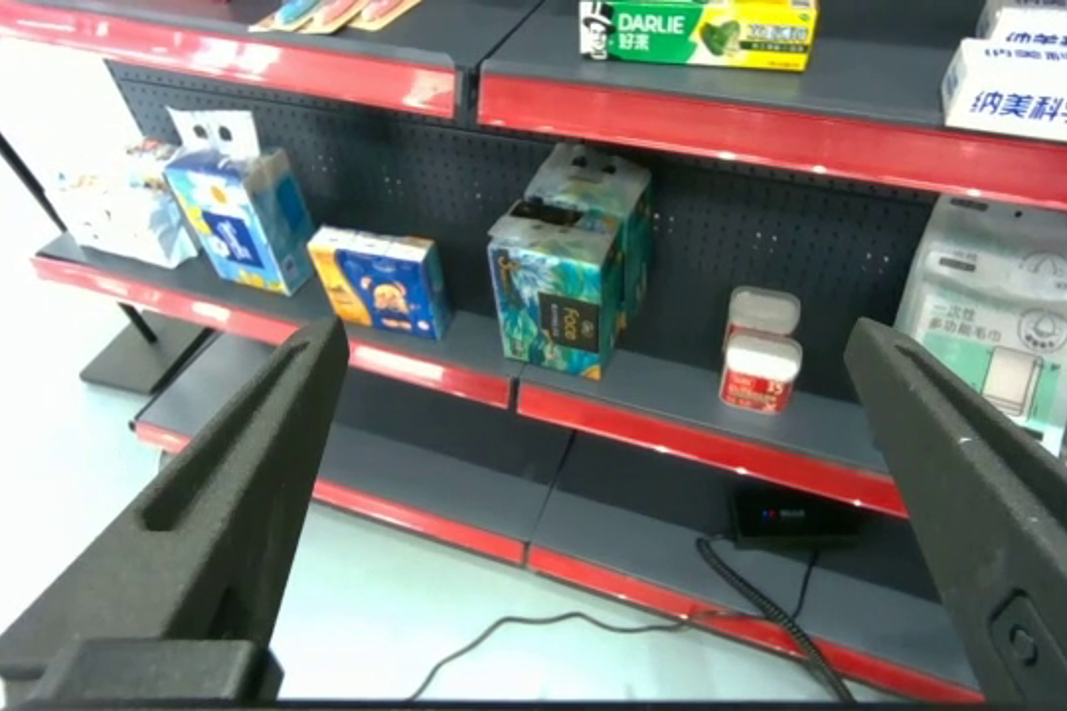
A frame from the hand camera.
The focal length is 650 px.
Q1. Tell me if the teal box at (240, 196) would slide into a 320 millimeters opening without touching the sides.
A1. yes

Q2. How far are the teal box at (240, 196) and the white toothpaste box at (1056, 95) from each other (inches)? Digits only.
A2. 32.3

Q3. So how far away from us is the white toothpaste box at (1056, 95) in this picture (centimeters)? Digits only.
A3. 41.9

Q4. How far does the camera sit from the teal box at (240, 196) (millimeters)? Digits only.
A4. 804

